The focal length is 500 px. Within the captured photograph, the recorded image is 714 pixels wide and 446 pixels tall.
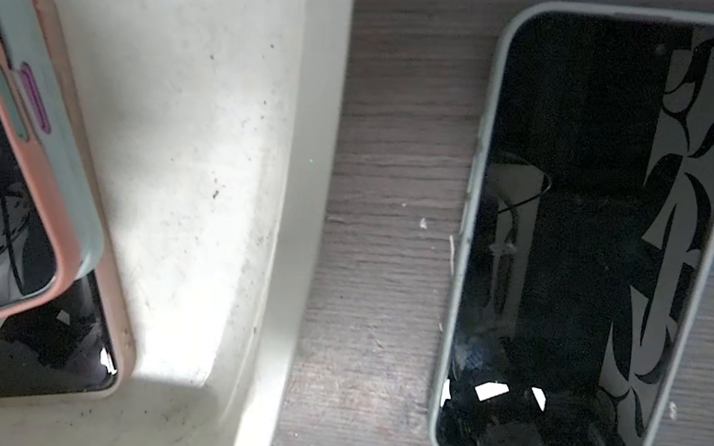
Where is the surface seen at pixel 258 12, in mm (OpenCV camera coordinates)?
(-33, -64, 164)

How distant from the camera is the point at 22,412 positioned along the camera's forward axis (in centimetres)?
19.9

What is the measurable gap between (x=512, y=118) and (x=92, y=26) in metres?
0.146

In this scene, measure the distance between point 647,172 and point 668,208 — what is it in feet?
0.042

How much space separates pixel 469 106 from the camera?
0.548 ft

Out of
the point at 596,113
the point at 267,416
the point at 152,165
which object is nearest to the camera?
the point at 267,416

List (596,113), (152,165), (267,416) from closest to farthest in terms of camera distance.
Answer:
(267,416), (596,113), (152,165)

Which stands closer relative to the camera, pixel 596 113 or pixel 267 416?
pixel 267 416

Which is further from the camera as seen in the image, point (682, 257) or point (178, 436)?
point (178, 436)

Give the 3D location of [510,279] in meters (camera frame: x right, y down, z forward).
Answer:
(0.050, 0.018, 0.172)

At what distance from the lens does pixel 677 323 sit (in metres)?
0.174

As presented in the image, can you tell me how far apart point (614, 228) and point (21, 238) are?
0.179 meters

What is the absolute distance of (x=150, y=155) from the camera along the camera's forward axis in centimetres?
18.0

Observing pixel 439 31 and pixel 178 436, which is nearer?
pixel 439 31

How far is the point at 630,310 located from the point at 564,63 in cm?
7.8

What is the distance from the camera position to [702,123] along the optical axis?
0.160 m

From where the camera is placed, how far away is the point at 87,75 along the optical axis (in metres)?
0.174

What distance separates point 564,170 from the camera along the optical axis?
16.4 cm

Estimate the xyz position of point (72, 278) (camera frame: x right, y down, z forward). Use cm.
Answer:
(-8.4, 1.5, 14.1)

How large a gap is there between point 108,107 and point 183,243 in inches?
2.11

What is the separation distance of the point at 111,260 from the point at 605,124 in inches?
6.96

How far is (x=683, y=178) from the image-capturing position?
0.163m

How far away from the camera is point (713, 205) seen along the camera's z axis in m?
0.165
